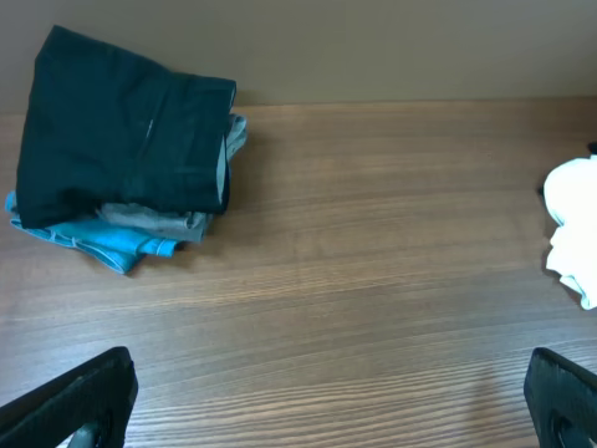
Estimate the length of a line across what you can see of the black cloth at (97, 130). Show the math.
Real size ~ 25.0 cm
Endpoints: (24, 125), (223, 140)
Size in pixels = sqrt((223 - 24)**2 + (140 - 125)**2) = 200 px
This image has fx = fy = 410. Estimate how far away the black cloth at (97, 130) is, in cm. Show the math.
Distance from the camera = focal length * real size / size in pixels = 410 * 25.0 / 200 = 51.2 cm
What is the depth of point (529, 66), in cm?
77.4
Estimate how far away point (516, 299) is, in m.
0.597
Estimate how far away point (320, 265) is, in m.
0.589
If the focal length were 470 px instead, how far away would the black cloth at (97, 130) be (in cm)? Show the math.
Distance from the camera = focal length * real size / size in pixels = 470 * 25.0 / 200 = 58.8 cm
